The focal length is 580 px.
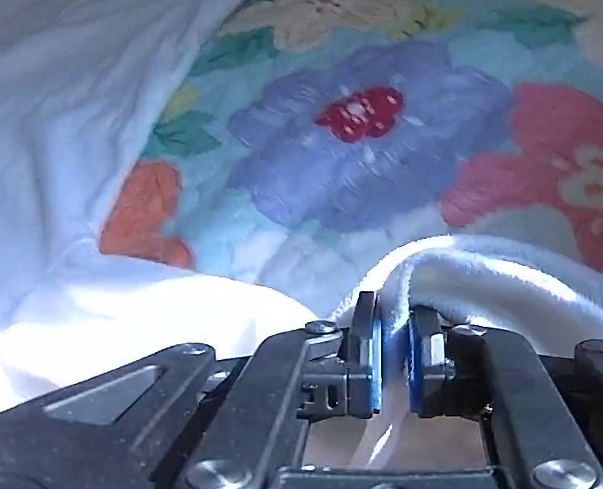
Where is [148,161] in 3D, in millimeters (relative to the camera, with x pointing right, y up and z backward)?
(-91, 47, -340)

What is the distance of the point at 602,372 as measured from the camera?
74 millimetres

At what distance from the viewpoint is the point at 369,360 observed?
10.3 cm

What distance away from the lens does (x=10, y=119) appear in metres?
0.420

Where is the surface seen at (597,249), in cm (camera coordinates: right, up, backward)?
(11.5, -0.4, -21.2)

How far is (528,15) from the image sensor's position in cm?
33.6

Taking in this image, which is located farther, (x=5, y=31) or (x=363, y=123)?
(x=5, y=31)

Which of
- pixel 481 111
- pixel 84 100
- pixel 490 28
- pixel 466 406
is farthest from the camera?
pixel 84 100

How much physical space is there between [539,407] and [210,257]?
204 millimetres

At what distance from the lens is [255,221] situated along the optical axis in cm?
27.0

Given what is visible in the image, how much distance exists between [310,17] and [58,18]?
289 mm

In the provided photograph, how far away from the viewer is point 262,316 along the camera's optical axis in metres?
0.233

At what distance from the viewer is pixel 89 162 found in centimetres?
34.2

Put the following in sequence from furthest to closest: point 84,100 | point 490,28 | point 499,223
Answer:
point 84,100 > point 490,28 > point 499,223

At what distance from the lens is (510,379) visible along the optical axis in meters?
0.078

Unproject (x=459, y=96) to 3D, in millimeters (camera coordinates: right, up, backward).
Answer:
(82, 77, -297)

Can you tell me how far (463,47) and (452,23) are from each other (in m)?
0.046

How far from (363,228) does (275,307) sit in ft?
0.172

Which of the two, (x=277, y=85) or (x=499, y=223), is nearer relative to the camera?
(x=499, y=223)

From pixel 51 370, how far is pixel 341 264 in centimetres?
13.1

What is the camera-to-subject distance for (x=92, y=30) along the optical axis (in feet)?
1.603

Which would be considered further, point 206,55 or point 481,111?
point 206,55

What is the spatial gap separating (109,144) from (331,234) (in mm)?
173
